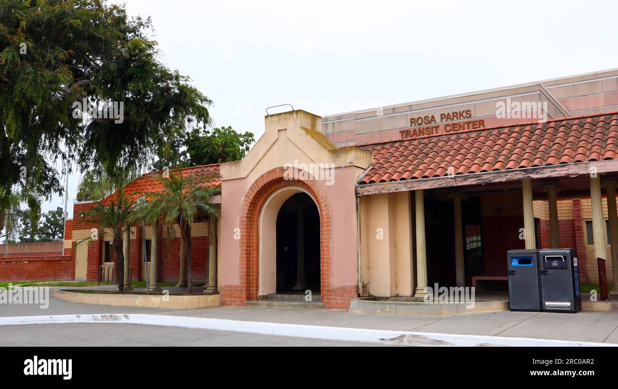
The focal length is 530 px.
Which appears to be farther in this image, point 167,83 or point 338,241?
point 167,83

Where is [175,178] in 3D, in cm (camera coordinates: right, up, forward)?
(-373, 44, 1487)

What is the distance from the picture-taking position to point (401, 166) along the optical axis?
1298 centimetres

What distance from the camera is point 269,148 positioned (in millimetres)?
14219

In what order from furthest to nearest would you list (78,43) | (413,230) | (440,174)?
(78,43) → (413,230) → (440,174)

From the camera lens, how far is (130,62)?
711 inches

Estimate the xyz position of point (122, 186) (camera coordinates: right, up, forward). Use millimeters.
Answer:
(-6622, 288, 19000)

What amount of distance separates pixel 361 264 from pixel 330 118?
444 inches

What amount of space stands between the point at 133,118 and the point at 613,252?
1479 cm

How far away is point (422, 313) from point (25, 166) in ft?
44.4

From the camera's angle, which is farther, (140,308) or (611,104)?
(611,104)

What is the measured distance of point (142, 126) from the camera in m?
18.7

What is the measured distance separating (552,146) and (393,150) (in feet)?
13.3

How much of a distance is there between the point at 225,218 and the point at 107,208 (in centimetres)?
418

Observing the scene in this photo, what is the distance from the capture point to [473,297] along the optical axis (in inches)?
532

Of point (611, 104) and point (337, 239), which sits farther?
point (611, 104)

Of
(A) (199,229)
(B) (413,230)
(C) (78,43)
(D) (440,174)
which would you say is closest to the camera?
(D) (440,174)

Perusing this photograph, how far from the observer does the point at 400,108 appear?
20891 mm

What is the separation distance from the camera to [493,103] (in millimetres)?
18844

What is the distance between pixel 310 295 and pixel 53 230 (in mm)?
62238

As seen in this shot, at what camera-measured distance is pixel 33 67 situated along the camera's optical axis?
15.4 meters

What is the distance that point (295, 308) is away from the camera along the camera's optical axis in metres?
13.4
